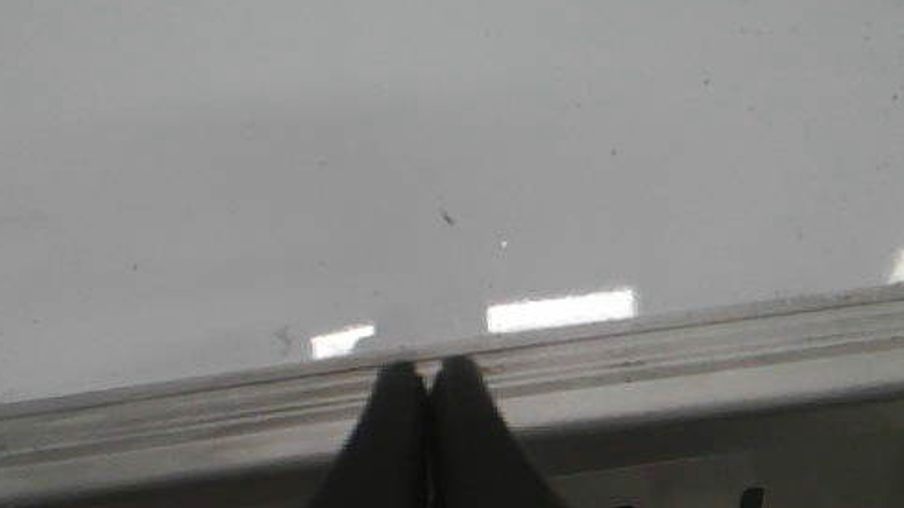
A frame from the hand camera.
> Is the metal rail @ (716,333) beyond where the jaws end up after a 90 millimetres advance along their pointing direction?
No.
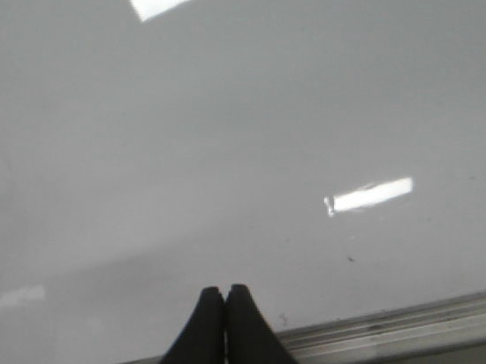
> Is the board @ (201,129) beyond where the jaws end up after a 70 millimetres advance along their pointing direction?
Yes.
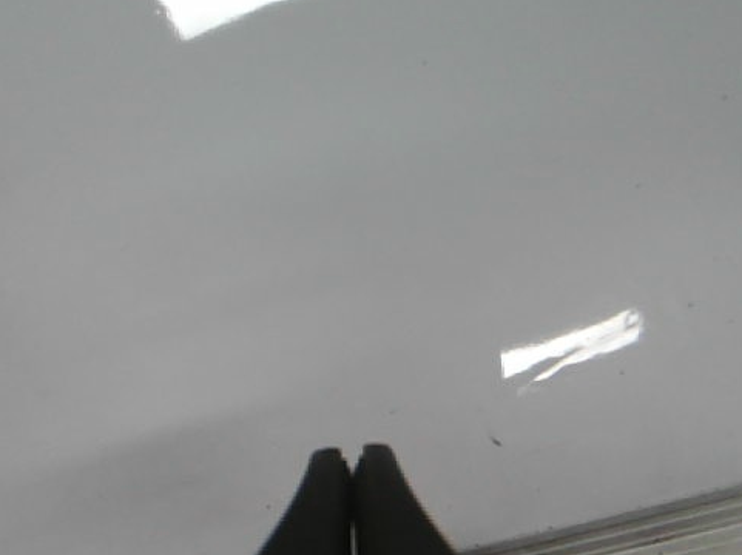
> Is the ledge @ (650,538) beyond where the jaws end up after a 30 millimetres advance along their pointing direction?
Yes.
